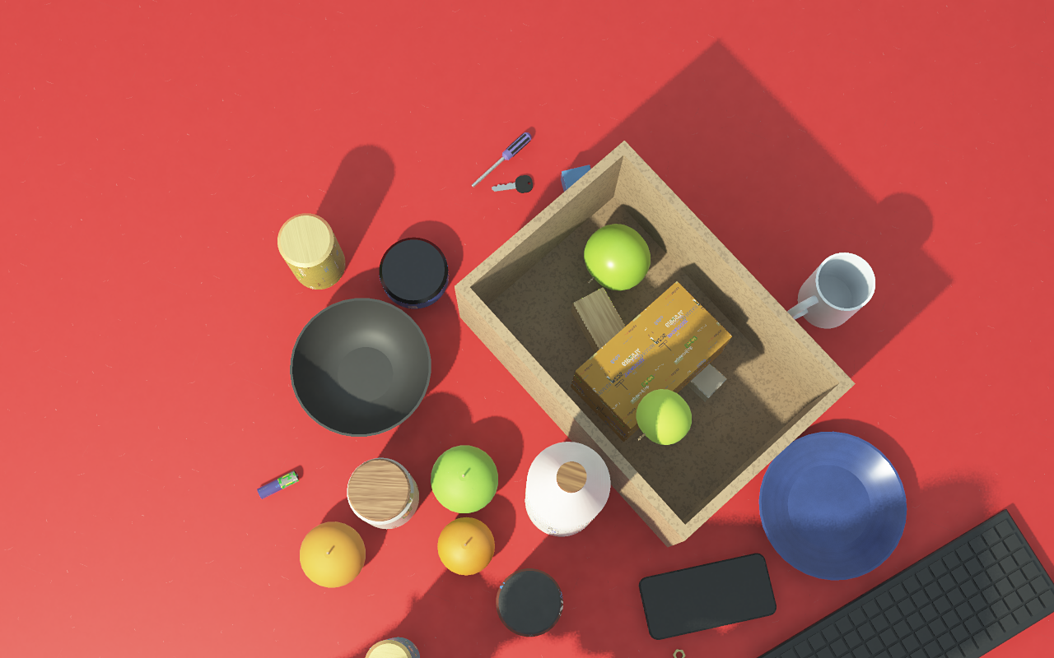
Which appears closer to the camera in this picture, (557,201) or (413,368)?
(557,201)

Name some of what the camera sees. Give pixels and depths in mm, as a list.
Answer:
- screwdriver (507, 154): 1742 mm
- plate (832, 506): 1666 mm

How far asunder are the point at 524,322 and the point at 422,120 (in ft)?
0.97

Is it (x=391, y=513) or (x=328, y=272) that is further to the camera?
(x=328, y=272)

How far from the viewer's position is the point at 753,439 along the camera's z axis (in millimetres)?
1683

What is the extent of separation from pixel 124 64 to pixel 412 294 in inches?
19.40

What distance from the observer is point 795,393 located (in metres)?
1.69

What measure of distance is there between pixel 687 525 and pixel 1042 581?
47.1cm

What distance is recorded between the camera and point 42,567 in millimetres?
1647

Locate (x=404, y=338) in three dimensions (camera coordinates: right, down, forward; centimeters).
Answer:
(-15.0, 1.2, 168.4)

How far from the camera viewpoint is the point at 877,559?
1.64 meters

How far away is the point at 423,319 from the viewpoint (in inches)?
67.38

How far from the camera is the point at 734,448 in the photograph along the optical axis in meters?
1.68

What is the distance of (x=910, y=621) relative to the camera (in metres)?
1.63

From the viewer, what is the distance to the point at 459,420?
1687mm

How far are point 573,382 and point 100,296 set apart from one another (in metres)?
0.60

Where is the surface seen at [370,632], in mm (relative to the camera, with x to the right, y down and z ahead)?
(-187, 361, 1636)
